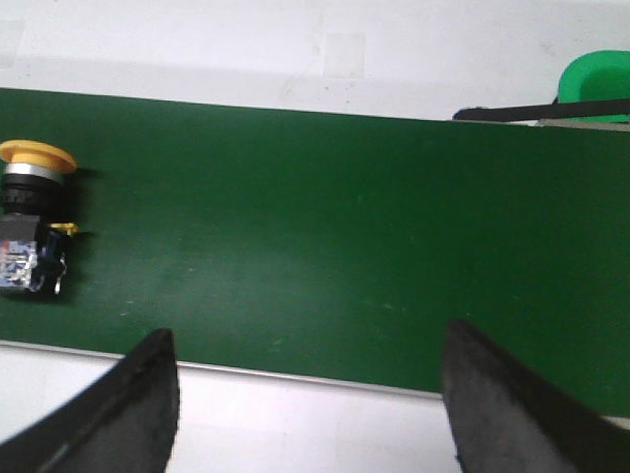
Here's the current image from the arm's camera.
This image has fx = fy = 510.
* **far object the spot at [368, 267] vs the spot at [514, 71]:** the spot at [514, 71]
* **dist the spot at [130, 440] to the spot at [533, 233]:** 0.239m
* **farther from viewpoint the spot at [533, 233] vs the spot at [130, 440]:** the spot at [533, 233]
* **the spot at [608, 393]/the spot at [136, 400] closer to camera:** the spot at [136, 400]
